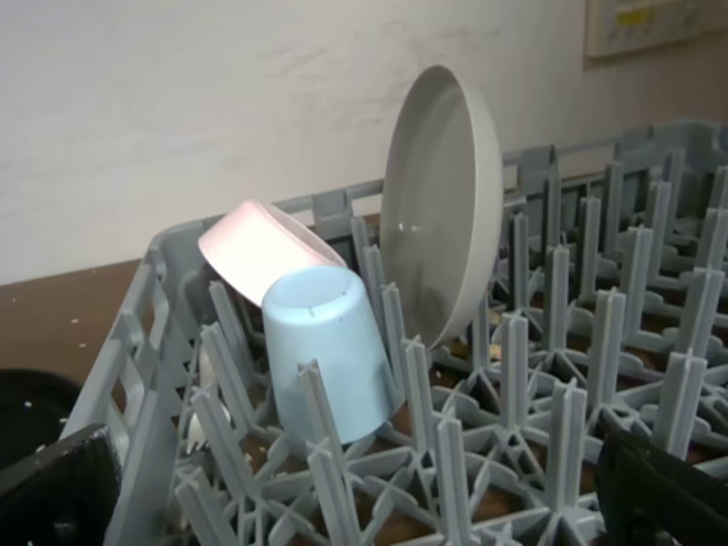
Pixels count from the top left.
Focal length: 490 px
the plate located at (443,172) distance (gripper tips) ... 26.4 cm
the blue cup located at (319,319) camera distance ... 25.2 cm
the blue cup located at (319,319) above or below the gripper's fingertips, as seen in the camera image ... above
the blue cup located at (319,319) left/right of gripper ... left
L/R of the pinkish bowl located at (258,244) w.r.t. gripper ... left
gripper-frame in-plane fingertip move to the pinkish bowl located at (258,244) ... 6.4 cm left, then 5.0 cm down
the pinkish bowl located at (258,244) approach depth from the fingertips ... 23.8 cm
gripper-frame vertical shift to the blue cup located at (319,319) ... 5.5 cm down
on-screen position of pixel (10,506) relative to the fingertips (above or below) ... below
